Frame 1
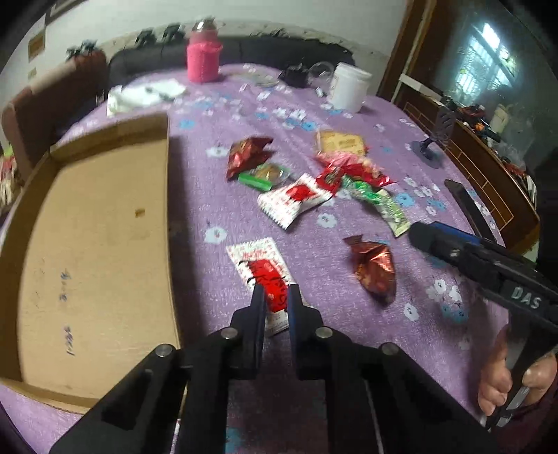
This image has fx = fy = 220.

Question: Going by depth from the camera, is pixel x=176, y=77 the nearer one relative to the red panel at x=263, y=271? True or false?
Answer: false

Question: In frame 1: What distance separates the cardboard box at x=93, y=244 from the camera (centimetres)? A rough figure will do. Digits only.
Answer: 14

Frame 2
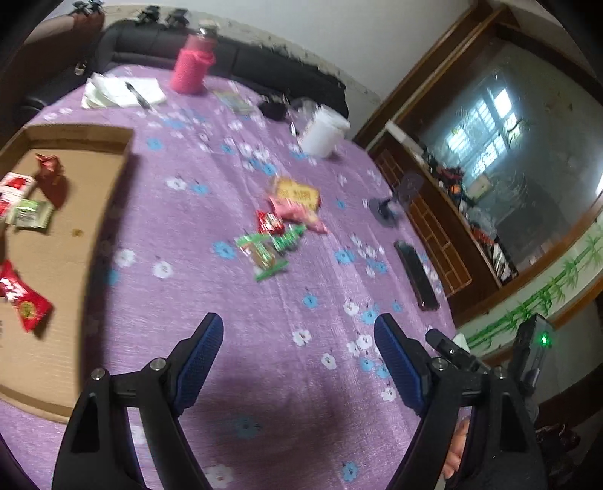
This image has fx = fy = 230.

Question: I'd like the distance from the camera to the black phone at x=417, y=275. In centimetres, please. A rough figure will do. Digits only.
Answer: 43

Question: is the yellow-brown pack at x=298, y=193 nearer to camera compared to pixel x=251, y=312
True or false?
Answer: false

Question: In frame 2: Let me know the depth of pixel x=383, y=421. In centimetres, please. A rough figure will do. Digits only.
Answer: 20

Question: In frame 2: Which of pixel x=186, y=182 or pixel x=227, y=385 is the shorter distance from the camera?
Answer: pixel x=227, y=385

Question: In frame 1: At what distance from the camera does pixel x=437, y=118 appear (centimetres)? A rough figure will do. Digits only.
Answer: 29

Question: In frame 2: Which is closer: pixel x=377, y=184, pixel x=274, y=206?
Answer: pixel x=274, y=206

